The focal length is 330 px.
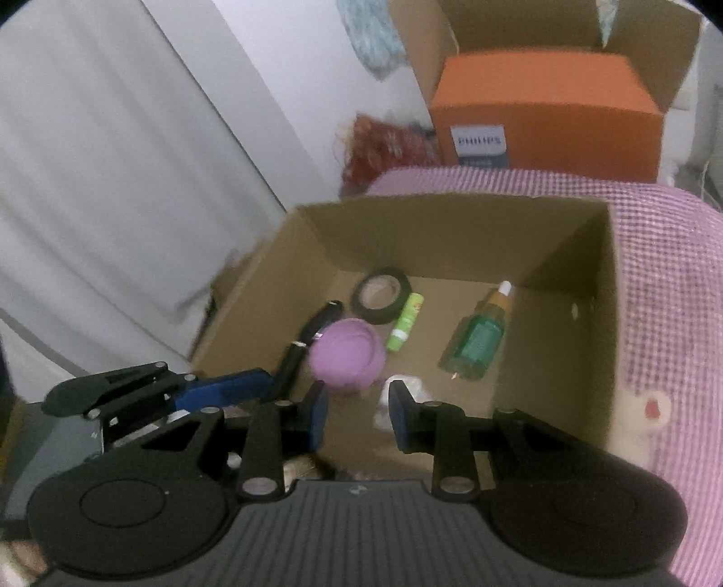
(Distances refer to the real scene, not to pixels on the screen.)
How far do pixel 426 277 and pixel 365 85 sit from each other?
1175mm

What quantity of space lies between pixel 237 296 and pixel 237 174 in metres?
1.052

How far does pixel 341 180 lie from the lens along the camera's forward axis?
1.158 metres

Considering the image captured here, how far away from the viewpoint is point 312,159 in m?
1.026

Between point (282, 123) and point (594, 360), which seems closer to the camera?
point (594, 360)

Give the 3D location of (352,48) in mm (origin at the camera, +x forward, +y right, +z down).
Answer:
(1057, -31, -1033)

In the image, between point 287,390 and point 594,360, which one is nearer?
point 594,360

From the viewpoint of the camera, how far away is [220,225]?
1.189 meters

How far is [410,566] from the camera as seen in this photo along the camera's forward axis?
0.123ft

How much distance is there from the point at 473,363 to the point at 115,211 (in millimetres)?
1105

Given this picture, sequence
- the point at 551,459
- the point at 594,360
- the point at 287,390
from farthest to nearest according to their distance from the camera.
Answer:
the point at 287,390
the point at 594,360
the point at 551,459

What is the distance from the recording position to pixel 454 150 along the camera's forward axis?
579 millimetres

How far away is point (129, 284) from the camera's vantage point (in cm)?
93.9

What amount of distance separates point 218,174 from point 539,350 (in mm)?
1202

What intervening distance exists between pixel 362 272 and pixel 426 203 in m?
0.153

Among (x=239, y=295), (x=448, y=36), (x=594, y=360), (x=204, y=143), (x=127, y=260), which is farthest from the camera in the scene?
(x=204, y=143)

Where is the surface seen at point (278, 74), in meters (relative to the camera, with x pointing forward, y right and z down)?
(0.824, -0.247, -0.706)

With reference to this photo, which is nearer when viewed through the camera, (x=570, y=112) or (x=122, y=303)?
(x=570, y=112)

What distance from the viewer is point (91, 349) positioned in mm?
816

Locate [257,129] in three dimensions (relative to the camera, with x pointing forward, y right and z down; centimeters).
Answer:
(98.5, -34.4, -59.7)

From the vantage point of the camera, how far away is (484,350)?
267 mm

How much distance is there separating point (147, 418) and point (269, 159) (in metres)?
1.133

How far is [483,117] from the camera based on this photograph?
1.607 ft
